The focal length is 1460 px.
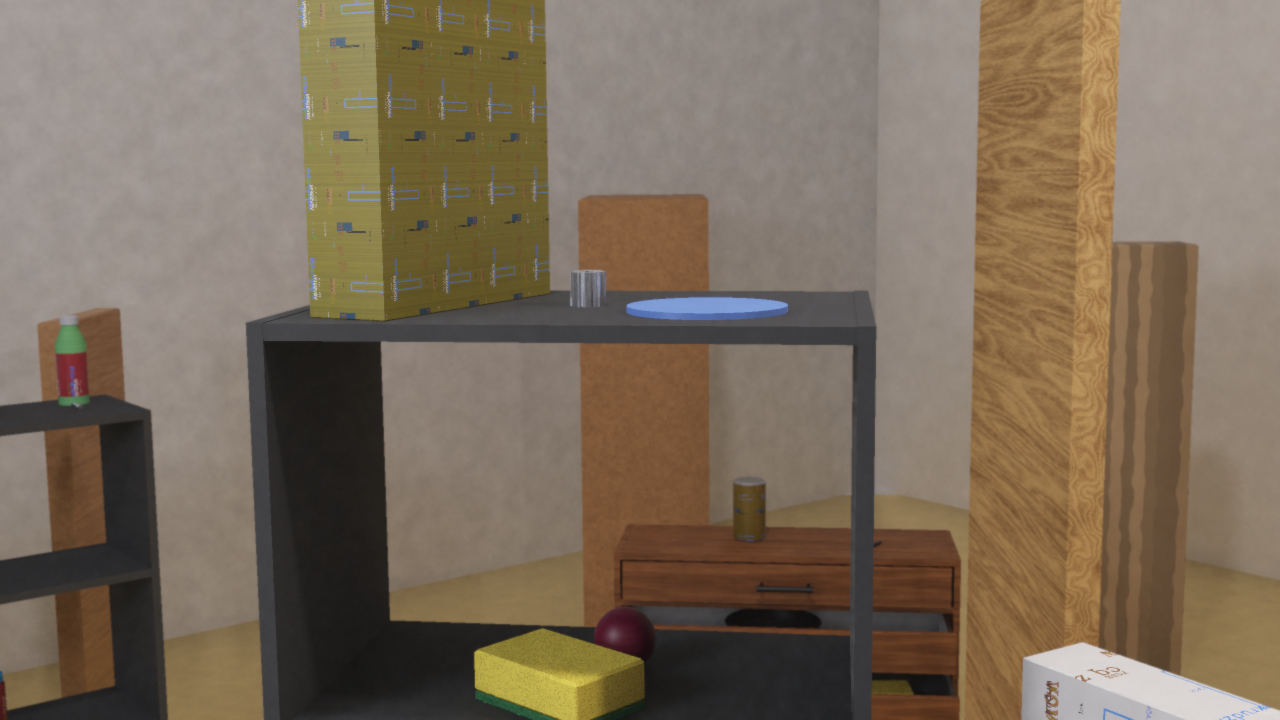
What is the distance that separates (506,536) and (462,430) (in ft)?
1.249

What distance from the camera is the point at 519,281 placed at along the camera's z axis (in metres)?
0.997

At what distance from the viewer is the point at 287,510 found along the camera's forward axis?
905 mm

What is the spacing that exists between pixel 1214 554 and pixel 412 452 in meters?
2.448

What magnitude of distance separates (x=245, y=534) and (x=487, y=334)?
10.884 feet

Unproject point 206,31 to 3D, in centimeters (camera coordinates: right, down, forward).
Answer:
(-111.7, -84.6, 376.9)

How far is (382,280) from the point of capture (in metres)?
0.862

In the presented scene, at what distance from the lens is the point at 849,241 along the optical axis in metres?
5.337

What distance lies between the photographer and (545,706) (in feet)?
2.961

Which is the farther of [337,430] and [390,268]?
[337,430]

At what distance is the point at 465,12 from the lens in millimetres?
922

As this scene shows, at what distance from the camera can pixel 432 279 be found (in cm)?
90.6

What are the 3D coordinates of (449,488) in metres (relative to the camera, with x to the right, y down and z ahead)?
(-0.569, 0.384, 4.369)

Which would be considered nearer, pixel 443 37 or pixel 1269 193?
pixel 443 37

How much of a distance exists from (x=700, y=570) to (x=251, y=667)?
4.572ft

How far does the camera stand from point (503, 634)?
1080 millimetres

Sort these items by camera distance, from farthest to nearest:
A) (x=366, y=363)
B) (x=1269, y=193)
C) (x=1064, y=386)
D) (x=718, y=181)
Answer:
1. (x=718, y=181)
2. (x=1269, y=193)
3. (x=1064, y=386)
4. (x=366, y=363)
